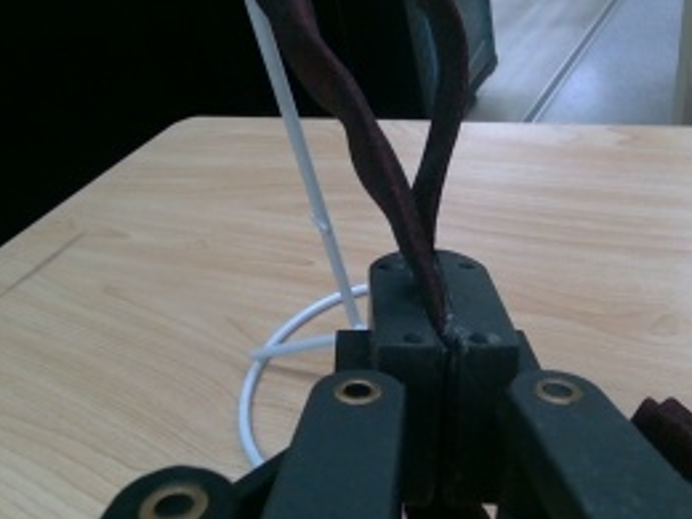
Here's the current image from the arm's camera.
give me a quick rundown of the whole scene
A dark gripper comes in from the bottom of the frame over a light wood-grain table, with dark reddish-brown strands rising from between its jaws. Behind it there's a thin white rod and a white ring-like loop near the tabletop. The background is mostly black on the left, with a pale floor visible at the upper right.
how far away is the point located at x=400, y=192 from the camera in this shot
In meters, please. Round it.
0.09 m
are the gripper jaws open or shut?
shut, or very nearly
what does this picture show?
A dark gripper with dark, twisted strands at its jaws, above a light wood-grain tabletop with a thin white rod and loop behind it.
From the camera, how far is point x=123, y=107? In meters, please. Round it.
1.05 m
